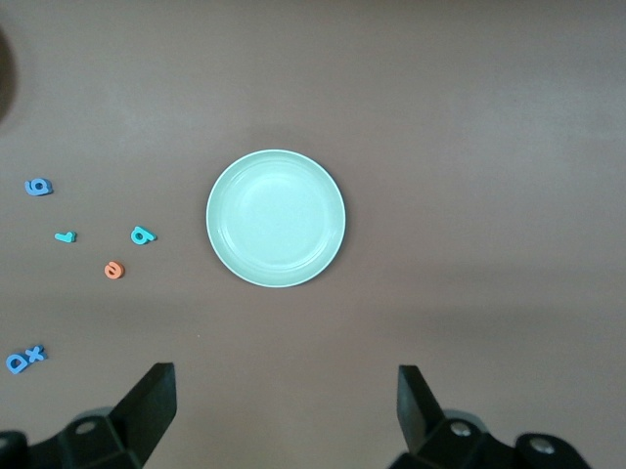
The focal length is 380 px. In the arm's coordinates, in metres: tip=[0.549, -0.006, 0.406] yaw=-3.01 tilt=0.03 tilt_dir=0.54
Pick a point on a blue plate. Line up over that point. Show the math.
Blue plate: pixel (275, 207)
Where the gripper would land: (313, 241)
Offset right in the image ≈ -0.056 m
Offset up in the image ≈ 0.051 m
Image right, in the arm's axes = (cos(yaw), sin(yaw)) = (cos(-3.01), sin(-3.01)) = (-0.991, -0.131)
Image up, in the arm's axes = (-sin(yaw), cos(yaw)) = (0.131, -0.991)
Move = offset right × image right + offset up × image up = -0.056 × (-0.991, -0.131) + 0.051 × (0.131, -0.991) = (0.062, -0.043) m
Goal = tip + move = (0.549, -0.006) + (0.062, -0.043) = (0.611, -0.049) m
Length of the move = √(0.062² + (-0.043)²) = 0.075 m
Lined up before moving (within 0.02 m)? 0.075 ≥ 0.02, so no
